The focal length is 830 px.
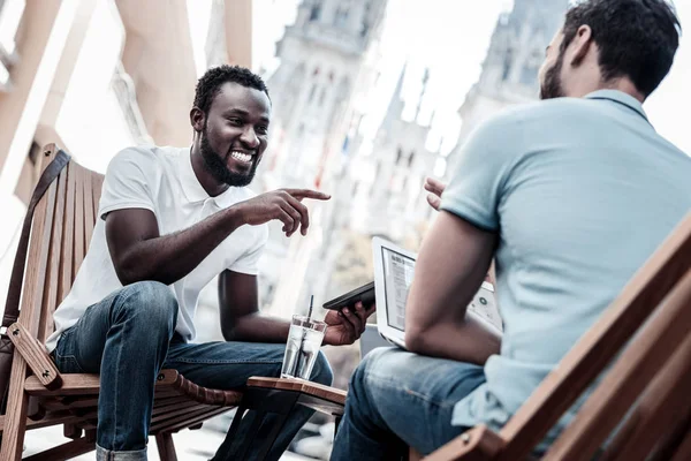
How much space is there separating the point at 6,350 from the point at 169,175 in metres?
0.64

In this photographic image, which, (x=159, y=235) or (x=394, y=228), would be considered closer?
(x=159, y=235)

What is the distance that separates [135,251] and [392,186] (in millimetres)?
55568

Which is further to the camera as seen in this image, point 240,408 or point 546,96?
point 240,408

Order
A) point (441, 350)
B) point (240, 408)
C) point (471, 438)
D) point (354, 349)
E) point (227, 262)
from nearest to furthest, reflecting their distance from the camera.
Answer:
point (471, 438), point (441, 350), point (240, 408), point (227, 262), point (354, 349)

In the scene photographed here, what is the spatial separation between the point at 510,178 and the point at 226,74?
5.53ft

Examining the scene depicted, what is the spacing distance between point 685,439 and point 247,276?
5.66 ft

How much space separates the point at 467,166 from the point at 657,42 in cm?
40

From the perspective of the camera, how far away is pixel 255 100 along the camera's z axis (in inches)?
101

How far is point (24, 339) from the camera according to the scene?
6.51 feet

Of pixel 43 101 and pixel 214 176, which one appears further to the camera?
pixel 43 101

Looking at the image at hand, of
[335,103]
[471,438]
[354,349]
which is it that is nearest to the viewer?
[471,438]

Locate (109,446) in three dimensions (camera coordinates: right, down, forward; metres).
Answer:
(-0.48, 0.44, 1.68)

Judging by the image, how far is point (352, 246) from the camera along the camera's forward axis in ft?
164

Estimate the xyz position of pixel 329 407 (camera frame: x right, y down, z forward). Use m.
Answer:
(-0.04, 0.40, 1.87)

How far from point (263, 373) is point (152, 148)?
73 centimetres

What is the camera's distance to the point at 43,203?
2439 mm

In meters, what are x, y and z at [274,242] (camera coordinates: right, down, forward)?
(-4.20, 0.72, 49.09)

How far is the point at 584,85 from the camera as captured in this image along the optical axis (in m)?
1.31

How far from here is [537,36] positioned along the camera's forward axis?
58.8 metres

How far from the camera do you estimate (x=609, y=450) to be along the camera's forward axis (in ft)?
2.77

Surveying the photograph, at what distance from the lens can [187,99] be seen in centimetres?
852

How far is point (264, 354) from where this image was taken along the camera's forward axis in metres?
2.20
